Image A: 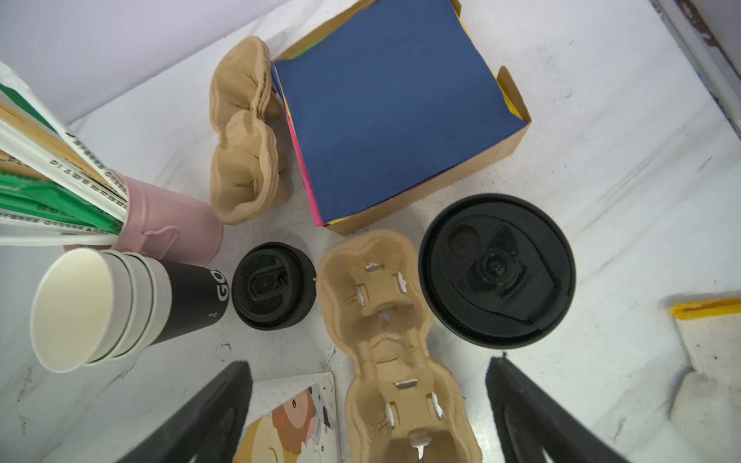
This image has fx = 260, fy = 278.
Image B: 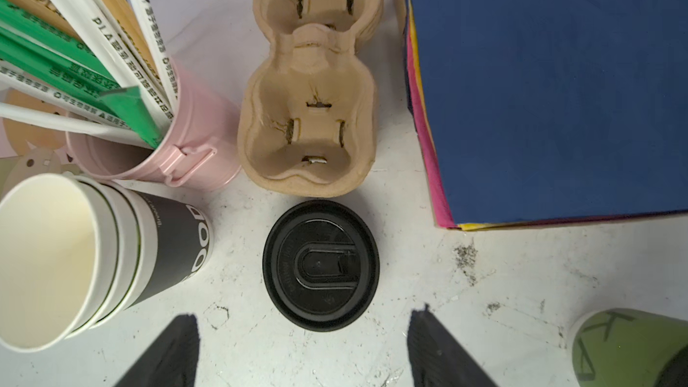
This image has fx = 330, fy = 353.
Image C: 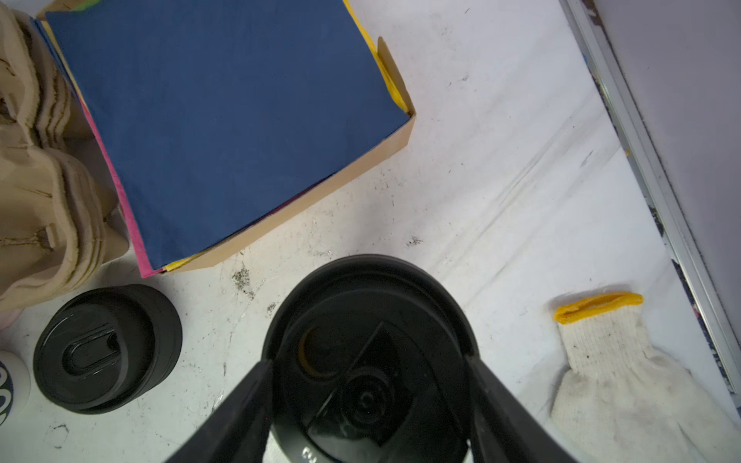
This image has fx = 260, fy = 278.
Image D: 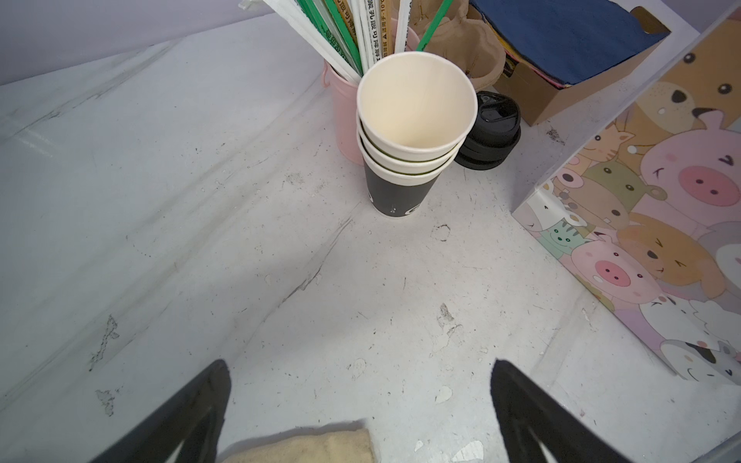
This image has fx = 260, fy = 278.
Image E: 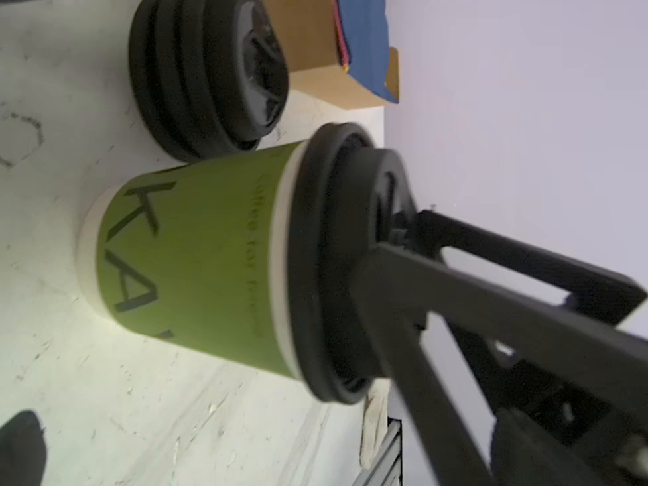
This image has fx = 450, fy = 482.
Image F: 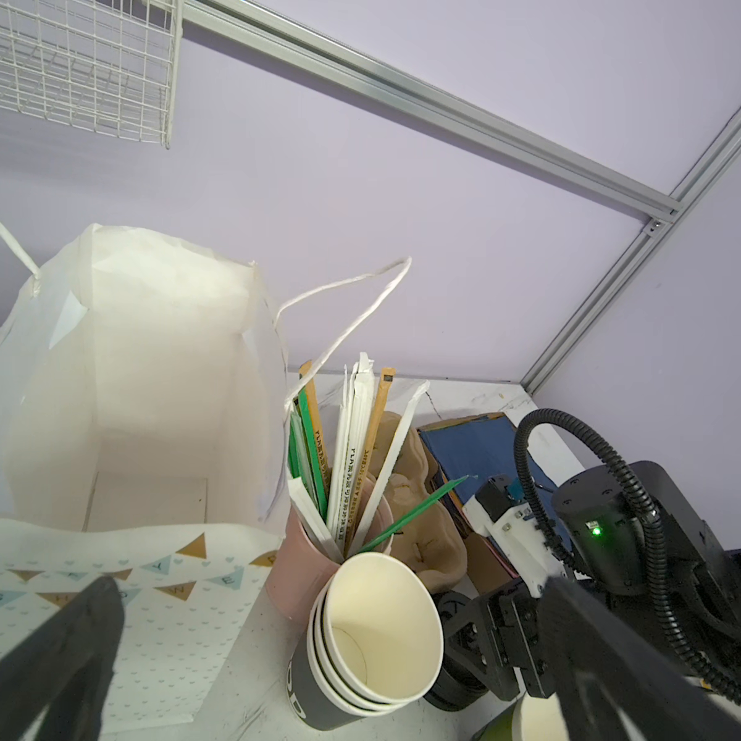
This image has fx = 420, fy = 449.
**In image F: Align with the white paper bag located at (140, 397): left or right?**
left

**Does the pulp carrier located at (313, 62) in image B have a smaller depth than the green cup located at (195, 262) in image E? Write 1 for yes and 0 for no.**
0

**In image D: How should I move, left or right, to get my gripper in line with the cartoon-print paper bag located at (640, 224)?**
right

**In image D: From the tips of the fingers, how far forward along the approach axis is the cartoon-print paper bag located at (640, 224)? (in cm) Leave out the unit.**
12.0

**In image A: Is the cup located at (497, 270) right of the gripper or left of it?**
right

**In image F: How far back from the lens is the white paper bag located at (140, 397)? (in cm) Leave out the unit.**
37.7

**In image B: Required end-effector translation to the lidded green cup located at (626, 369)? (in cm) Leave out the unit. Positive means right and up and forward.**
16.3, -7.9, 3.8

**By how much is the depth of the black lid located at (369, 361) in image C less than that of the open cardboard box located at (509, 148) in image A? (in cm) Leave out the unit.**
16.9

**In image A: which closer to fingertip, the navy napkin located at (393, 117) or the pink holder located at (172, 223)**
navy napkin

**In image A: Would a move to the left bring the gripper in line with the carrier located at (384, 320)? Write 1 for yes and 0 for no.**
0

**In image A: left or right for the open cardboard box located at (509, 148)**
right

